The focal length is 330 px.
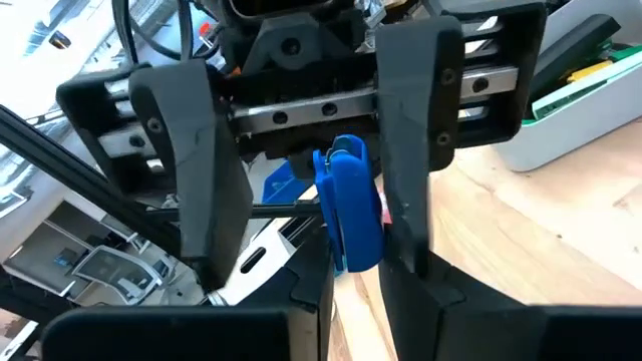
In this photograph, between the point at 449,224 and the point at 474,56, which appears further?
the point at 449,224

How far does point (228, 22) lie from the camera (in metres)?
0.138

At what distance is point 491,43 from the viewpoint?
0.131 m

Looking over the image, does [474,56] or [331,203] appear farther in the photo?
[474,56]

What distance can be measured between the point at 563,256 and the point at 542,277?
25mm

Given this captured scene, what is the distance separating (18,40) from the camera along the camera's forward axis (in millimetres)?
3203

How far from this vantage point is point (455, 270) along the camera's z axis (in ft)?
0.235

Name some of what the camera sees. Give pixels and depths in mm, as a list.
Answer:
- small blue stapler [349,205]: 86 mm

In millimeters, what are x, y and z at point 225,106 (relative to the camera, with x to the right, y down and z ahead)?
(-37, -29, 123)

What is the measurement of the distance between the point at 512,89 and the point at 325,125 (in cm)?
8.0

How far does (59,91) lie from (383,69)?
0.120 meters

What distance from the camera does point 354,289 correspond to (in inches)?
16.66

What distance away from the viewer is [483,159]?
0.416 meters

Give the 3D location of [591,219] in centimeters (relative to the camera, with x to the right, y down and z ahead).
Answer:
(23.1, 3.2, 27.5)

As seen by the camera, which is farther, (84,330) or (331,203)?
(331,203)

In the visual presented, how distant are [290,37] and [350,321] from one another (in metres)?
0.348

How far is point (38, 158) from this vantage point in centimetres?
46.4

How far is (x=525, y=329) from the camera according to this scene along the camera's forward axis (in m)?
0.038
